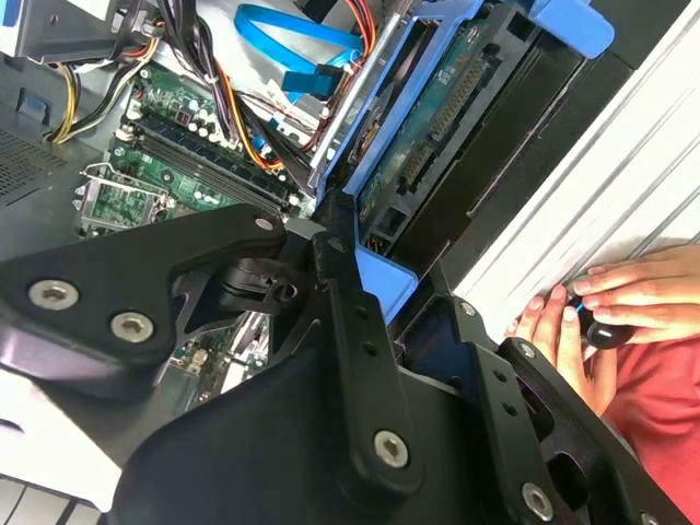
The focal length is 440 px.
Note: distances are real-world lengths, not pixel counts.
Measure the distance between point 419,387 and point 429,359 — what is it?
0.105ft

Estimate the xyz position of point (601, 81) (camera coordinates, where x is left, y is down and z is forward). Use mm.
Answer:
(-114, -81, 194)

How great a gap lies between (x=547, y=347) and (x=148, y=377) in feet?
1.460

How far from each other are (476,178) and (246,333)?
0.294 metres

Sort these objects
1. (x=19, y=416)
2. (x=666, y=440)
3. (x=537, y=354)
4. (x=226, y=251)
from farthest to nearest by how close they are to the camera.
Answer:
(x=666, y=440) > (x=537, y=354) > (x=226, y=251) > (x=19, y=416)

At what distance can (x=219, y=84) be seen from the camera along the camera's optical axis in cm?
29.0

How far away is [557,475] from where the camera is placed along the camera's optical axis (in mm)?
96

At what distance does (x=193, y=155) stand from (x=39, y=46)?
0.149m

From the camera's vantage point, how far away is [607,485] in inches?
3.34

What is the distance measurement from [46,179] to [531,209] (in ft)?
1.335

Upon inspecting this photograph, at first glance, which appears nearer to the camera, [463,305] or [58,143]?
[463,305]

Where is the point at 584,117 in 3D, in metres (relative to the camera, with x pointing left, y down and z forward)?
(-0.111, -0.067, 0.201)

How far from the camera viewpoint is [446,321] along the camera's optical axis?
11.9cm

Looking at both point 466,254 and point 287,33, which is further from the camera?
point 287,33

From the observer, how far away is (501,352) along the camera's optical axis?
4.64 inches

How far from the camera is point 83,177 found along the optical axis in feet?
1.175

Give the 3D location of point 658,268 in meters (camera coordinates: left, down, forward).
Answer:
(-0.285, 0.007, 0.394)

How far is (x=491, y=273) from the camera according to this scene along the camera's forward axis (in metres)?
0.447

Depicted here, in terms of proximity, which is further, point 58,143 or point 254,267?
point 58,143

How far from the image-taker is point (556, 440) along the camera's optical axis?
0.099m

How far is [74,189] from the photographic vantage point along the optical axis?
1.178 ft

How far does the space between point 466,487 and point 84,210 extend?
39.9 centimetres

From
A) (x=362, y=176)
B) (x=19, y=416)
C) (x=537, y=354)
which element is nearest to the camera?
(x=19, y=416)
